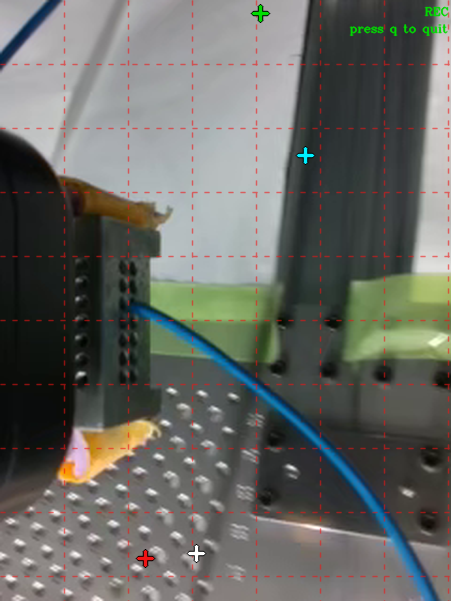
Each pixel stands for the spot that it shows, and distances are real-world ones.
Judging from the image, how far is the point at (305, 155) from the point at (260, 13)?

Around 15.1 cm, point to point.

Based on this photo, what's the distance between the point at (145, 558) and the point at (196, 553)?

I get 3.0 cm.

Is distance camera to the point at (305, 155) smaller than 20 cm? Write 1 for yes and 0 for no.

0

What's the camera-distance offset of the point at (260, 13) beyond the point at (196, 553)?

15.8 cm more distance.

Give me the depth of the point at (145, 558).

It's roughly 30.9 cm from the lens.

